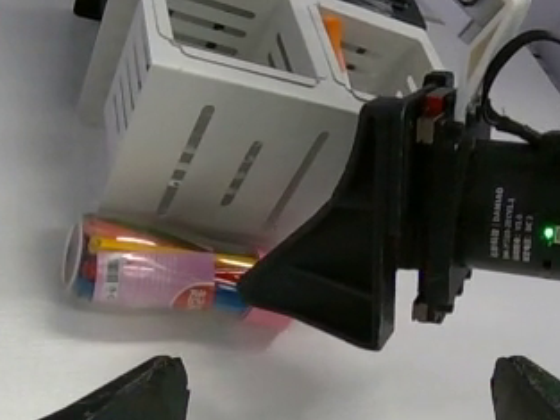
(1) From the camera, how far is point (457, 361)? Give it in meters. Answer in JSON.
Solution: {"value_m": 0.453}
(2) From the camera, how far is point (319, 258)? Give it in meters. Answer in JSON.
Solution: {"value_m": 0.300}
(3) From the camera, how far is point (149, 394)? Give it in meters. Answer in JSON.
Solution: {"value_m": 0.124}
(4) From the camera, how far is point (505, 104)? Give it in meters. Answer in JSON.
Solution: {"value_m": 0.749}
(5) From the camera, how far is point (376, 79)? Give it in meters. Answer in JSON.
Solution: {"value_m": 0.459}
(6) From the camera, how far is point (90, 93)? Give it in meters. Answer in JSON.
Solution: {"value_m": 0.442}
